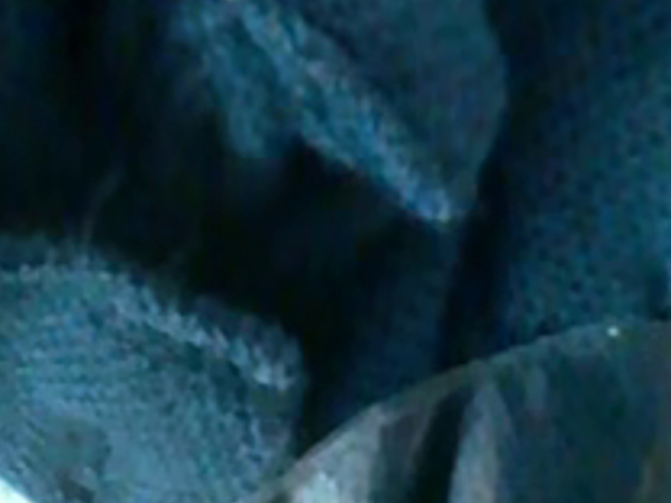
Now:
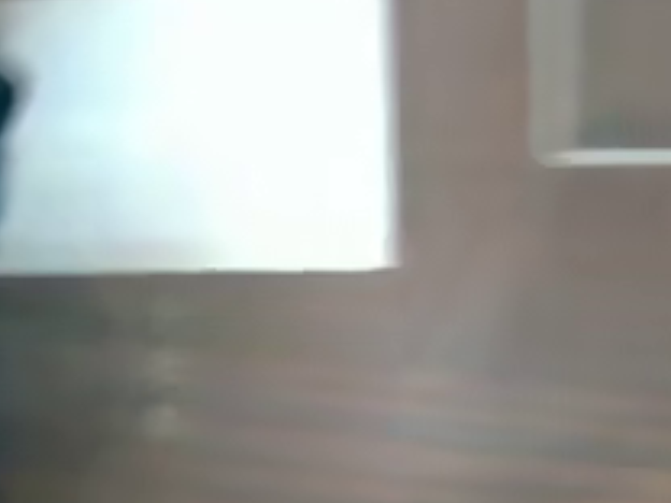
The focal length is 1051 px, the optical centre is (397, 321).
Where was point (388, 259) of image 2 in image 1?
out of view
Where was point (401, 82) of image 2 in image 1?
out of view
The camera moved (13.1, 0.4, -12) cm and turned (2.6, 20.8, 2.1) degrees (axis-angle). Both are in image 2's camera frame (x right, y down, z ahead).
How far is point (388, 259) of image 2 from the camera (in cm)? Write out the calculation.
Same point in image 1: out of view, so can't triangulate
Estimated depth ~ 25.9 cm
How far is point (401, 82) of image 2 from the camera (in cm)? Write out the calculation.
Same point in image 1: out of view, so can't triangulate
Estimated depth ~ 25.2 cm
